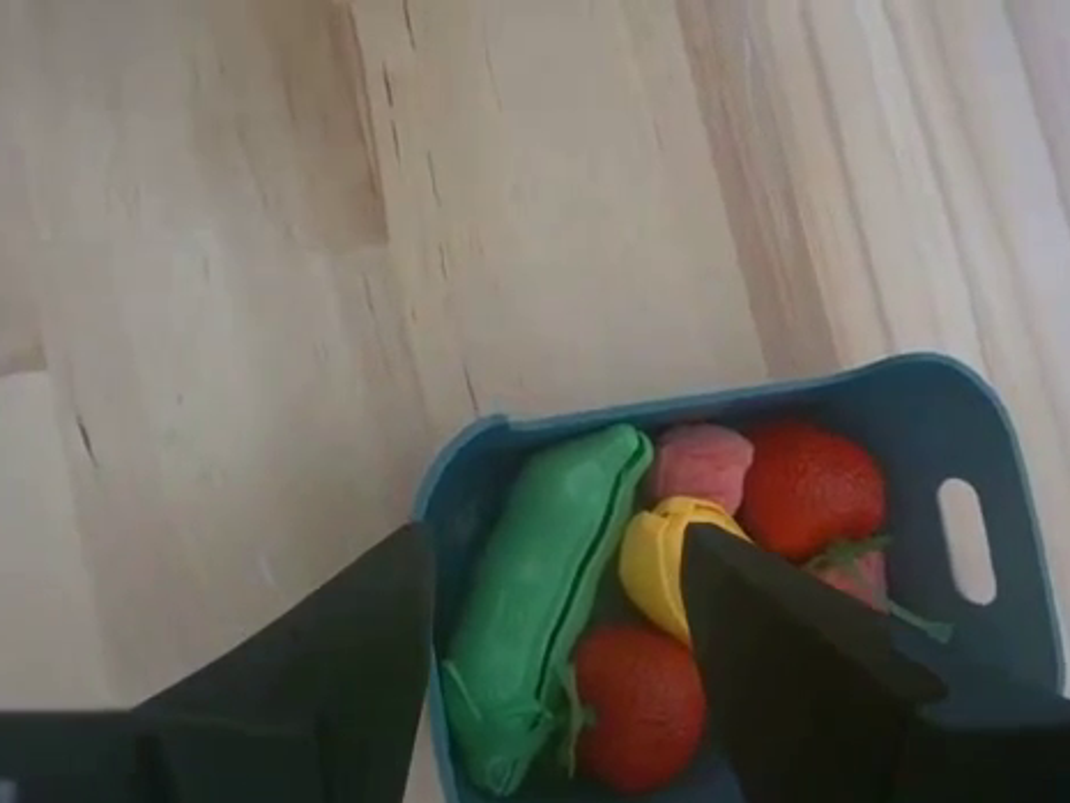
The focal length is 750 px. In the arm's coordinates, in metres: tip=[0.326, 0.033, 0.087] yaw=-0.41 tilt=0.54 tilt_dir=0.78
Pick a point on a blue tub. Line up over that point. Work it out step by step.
Blue tub: at (914, 406)
Going straight down, the gripper lands at: (464, 535)
Gap right in the picture ≈ 0.113 m
Gap up in the picture ≈ 0.034 m
Picture right, in the arm's axes = (cos(yaw), sin(yaw)) = (cos(-0.41), sin(-0.41)) = (0.917, -0.399)
Picture up, in the arm's axes = (-sin(yaw), cos(yaw)) = (0.399, 0.917)
Move = gap right × picture right + gap up × picture up = 0.113 × (0.917, -0.399) + 0.034 × (0.399, 0.917) = (0.117, -0.014) m
Goal = tip + move = (0.326, 0.033) + (0.117, -0.014) = (0.443, 0.019) m
Distance to move = √(0.117² + (-0.014)²) = 0.118 m
Lined up before moving (within 0.02 m)? 0.118 ≥ 0.02, so no
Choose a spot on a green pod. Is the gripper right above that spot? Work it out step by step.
Green pod: at (567, 507)
Going straight down, the gripper lands at: (464, 535)
Gap right in the picture ≈ 0.021 m
Gap up in the picture ≈ 0.007 m
Picture right, in the arm's axes = (cos(yaw), sin(yaw)) = (cos(-0.41), sin(-0.41)) = (0.917, -0.399)
Picture up, in the arm's axes = (-sin(yaw), cos(yaw)) = (0.399, 0.917)
Move = gap right × picture right + gap up × picture up = 0.021 × (0.917, -0.399) + 0.007 × (0.399, 0.917) = (0.022, -0.002) m
Goal = tip + move = (0.326, 0.033) + (0.022, -0.002) = (0.348, 0.031) m
Distance to move = √(0.022² + (-0.002)²) = 0.022 m
Lined up (within 0.02 m)? 0.022 ≥ 0.02, so no
